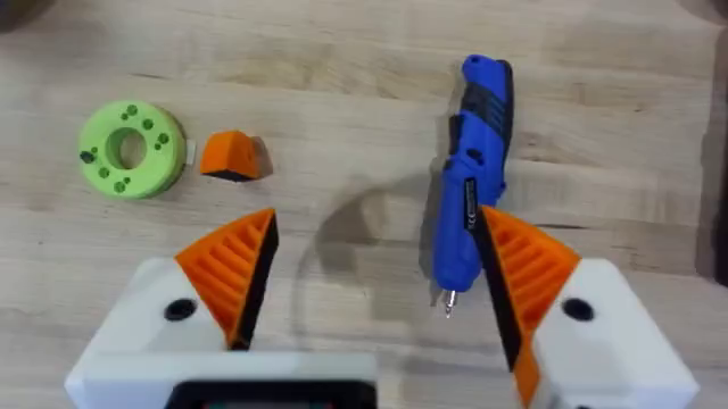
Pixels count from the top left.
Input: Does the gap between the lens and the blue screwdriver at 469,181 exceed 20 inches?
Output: No.
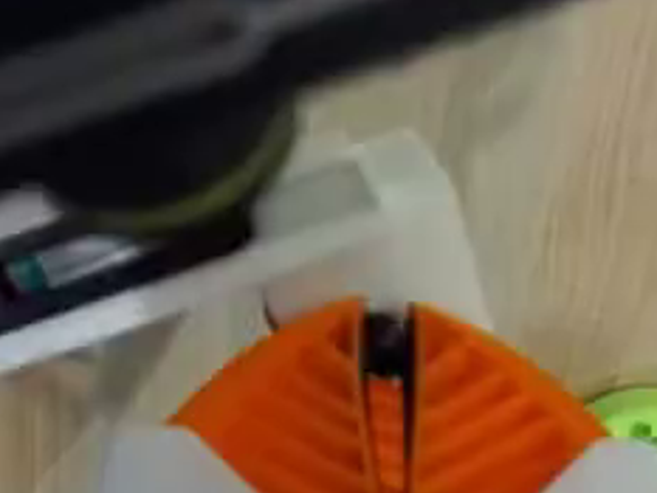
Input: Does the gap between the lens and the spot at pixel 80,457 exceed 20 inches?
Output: No.
